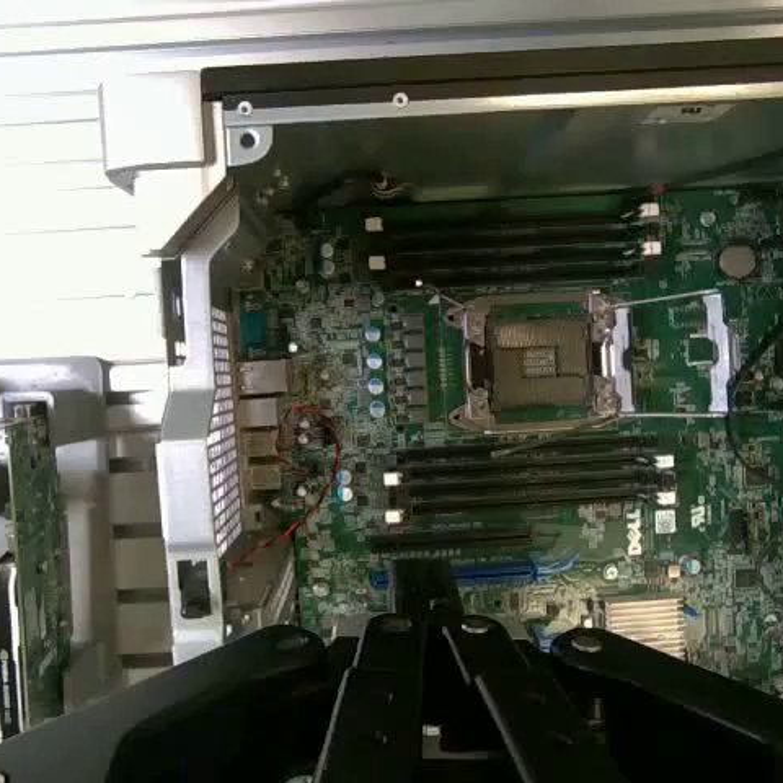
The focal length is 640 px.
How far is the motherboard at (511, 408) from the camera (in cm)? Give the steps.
True size ≈ 23.8 cm
Endpoints: (507, 201), (517, 622)
Size in the image = √((517 − 507)² + (622 − 201)²) = 421 px
Depth = focal length × true size ÷ size in the image = 640 × 23.8 ÷ 421 = 36.2 cm
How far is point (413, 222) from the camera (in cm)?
35.1
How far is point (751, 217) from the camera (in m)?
0.358
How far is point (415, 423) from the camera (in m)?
0.362
